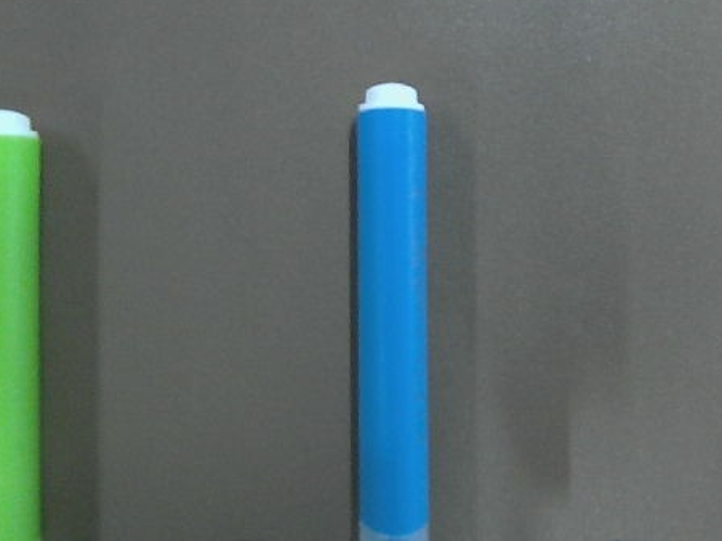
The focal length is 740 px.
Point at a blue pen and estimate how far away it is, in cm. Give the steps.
Pixel: (393, 117)
Edge pixels: (359, 318), (426, 318)
Apparent span = 426 - 359 = 67 px
Physical span ≈ 1.5 cm
Distance = focal length * physical span / apparent span = 740 * 1.5 / 67 = 16.6 cm
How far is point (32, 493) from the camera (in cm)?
16.3
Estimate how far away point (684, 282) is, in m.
0.17
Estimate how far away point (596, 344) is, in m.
0.17
